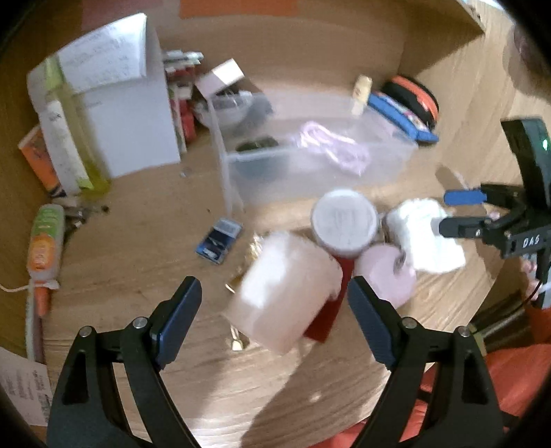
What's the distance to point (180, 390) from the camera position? ~11.7 centimetres.
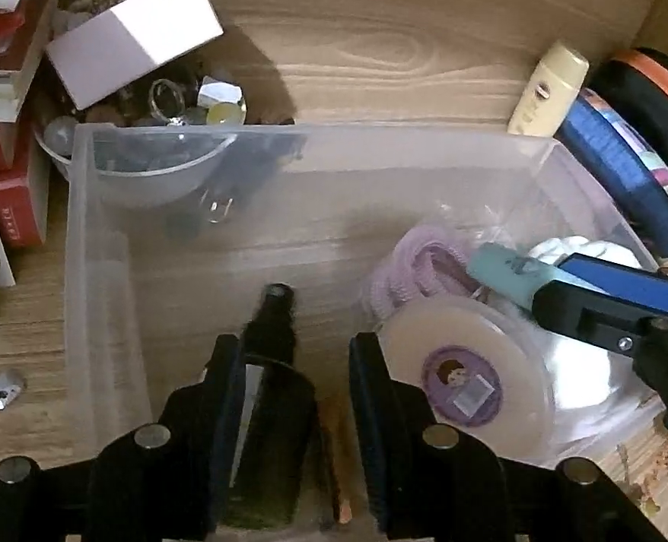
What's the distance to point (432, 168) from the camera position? ~23.8 centimetres.
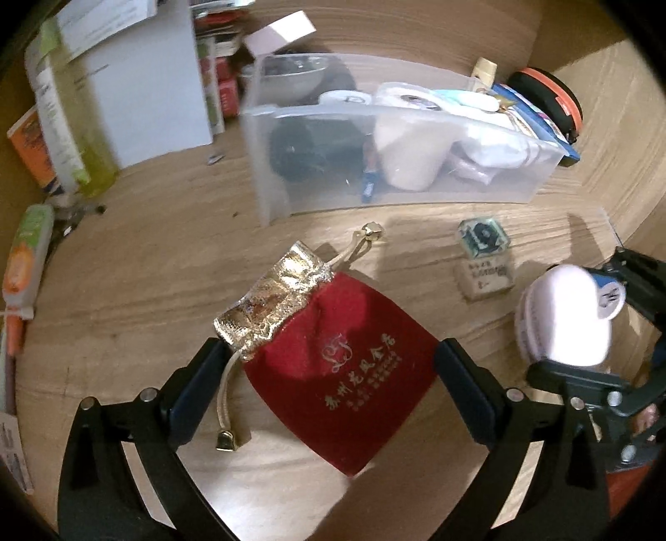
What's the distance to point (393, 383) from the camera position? ~10.3 centimetres.
